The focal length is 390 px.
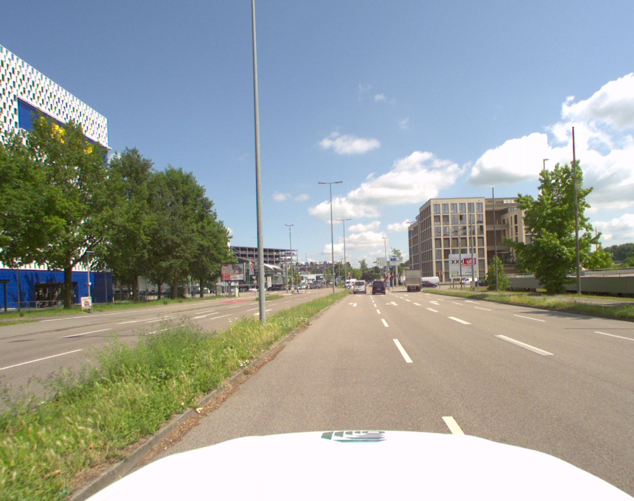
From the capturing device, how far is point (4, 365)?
903 centimetres

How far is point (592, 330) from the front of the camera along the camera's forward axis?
10752mm

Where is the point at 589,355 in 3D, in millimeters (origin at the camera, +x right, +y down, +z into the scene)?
(5479, 2084, 7291)

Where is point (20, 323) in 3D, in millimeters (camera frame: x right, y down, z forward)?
(-15721, 3947, 22107)

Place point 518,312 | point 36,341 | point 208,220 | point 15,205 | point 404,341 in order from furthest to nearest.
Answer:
point 208,220 → point 15,205 → point 518,312 → point 36,341 → point 404,341

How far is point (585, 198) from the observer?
2827cm

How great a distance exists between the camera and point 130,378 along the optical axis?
19.2ft

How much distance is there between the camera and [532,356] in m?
7.41

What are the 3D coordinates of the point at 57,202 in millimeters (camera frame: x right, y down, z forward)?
(-16658, -2920, 27178)

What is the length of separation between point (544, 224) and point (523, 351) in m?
24.8

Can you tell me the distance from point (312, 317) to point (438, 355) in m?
9.39

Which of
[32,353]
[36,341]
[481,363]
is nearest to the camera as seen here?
[481,363]

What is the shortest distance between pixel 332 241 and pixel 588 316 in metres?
29.0

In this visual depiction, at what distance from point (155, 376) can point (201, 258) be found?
55397mm

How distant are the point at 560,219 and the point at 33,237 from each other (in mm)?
36517

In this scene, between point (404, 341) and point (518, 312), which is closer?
point (404, 341)

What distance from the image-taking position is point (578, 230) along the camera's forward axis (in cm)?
2503

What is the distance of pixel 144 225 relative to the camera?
36711 mm

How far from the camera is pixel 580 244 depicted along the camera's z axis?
27788mm

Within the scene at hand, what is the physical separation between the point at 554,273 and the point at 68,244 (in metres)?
37.5

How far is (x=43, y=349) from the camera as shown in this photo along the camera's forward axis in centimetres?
1149

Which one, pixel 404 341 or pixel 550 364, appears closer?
pixel 550 364

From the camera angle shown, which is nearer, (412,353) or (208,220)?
(412,353)
